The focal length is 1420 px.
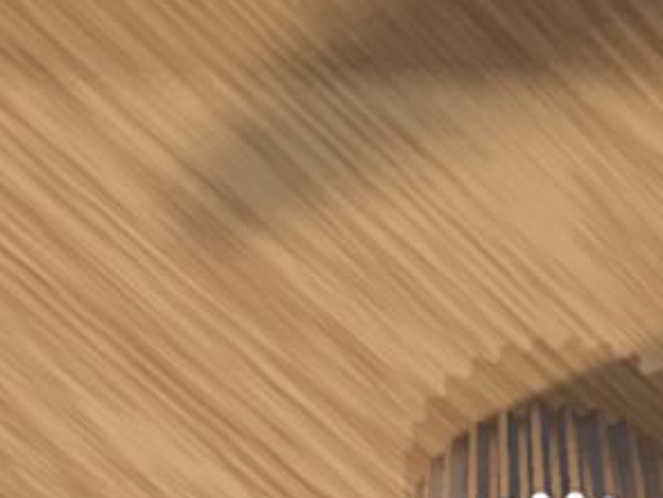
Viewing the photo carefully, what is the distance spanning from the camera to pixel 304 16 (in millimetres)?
161

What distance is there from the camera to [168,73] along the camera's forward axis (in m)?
0.166

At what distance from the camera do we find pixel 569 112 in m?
0.162

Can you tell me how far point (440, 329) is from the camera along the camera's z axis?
0.177 m

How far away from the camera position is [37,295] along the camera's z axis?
0.180 metres

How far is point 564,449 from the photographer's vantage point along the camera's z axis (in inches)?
6.75
